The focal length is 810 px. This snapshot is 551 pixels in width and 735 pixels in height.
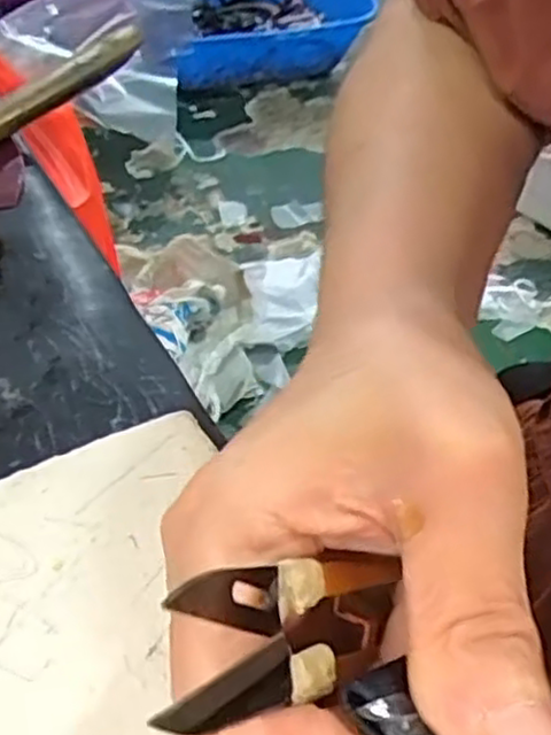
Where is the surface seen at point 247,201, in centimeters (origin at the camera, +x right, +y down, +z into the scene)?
(-6.2, -35.7, 176.7)

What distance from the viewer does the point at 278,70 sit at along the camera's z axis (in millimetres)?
2192

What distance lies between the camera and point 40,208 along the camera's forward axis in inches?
16.13

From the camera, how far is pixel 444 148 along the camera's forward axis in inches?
10.33

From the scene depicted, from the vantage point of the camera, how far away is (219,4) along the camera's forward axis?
2356 millimetres

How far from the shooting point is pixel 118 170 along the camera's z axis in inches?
67.85

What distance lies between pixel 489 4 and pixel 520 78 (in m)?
0.031

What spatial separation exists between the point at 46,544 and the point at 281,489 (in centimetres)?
12.2

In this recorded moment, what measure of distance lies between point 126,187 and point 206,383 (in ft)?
2.679

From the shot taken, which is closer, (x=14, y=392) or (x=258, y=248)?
(x=14, y=392)

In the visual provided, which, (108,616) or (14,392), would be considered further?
(14,392)

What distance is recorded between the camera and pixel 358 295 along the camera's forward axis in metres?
0.203

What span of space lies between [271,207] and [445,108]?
1.506 meters

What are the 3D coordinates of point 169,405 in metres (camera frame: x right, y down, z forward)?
(-0.042, 0.015, 0.314)

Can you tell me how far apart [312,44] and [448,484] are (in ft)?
7.276

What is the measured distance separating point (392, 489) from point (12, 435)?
188 mm

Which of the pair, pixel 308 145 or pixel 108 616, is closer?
pixel 108 616

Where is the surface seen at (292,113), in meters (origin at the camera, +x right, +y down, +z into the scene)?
(0.041, -0.664, 2.160)

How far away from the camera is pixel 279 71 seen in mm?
2193

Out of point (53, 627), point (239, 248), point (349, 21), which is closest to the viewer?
point (53, 627)

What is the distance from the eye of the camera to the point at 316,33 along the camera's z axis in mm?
2152

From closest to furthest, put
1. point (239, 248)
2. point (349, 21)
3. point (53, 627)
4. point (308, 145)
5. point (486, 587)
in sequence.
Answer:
point (486, 587) < point (53, 627) < point (239, 248) < point (308, 145) < point (349, 21)

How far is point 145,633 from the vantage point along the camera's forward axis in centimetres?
22.3
